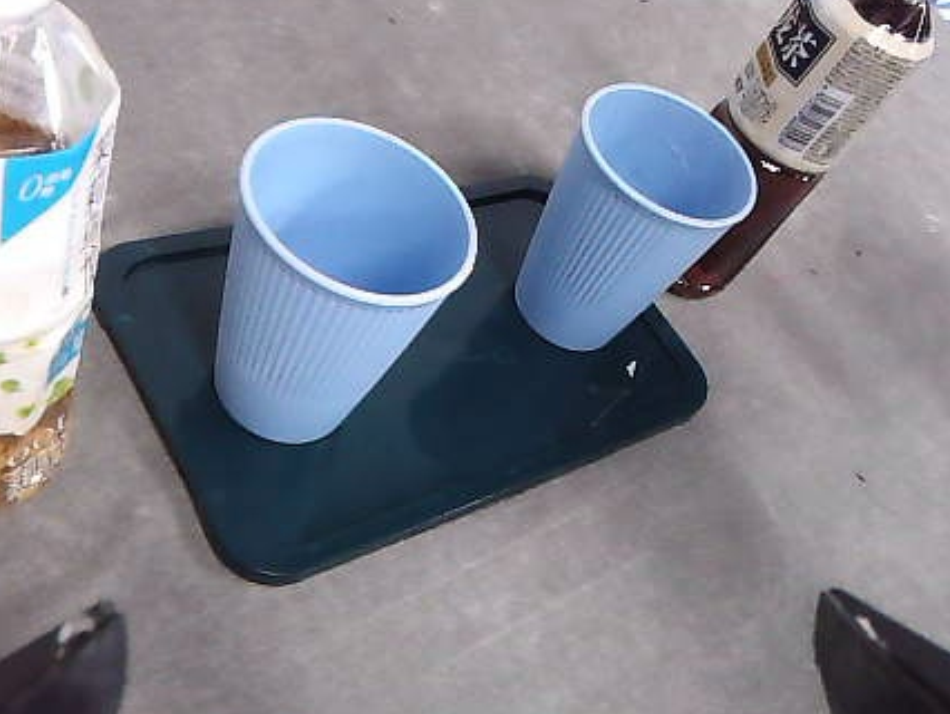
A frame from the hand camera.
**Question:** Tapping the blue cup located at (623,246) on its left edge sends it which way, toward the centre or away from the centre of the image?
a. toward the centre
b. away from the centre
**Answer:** b

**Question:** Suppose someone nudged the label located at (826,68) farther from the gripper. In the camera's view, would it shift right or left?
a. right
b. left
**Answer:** a

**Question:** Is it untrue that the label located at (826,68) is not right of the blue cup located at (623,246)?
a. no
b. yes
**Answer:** b

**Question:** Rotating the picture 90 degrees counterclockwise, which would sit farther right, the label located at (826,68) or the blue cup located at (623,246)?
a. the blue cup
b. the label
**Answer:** a

